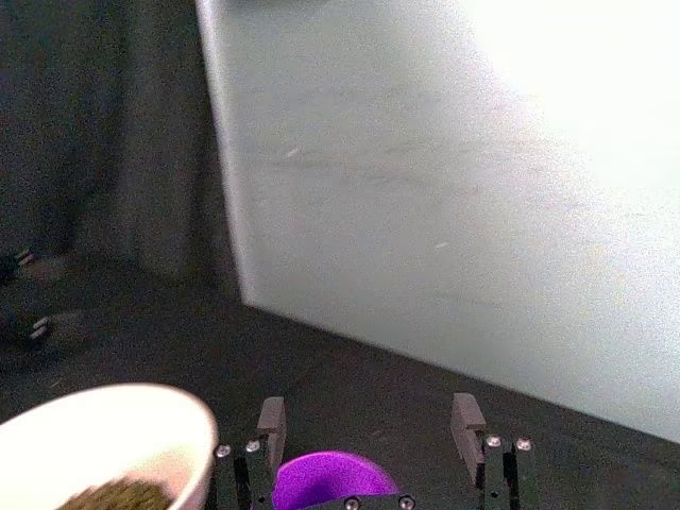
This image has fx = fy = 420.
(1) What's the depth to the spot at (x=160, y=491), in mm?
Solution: Depth: 271 mm.
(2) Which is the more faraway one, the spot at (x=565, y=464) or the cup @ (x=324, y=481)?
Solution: The spot at (x=565, y=464) is further away.
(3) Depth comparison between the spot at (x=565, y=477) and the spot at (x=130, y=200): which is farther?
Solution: The spot at (x=130, y=200) is deeper.
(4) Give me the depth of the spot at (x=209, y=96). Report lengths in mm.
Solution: 815 mm, roughly.
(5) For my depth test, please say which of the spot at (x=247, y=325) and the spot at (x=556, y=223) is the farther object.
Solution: the spot at (x=556, y=223)
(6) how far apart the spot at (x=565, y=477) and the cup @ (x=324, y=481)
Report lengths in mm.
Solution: Somewhere around 201 mm.
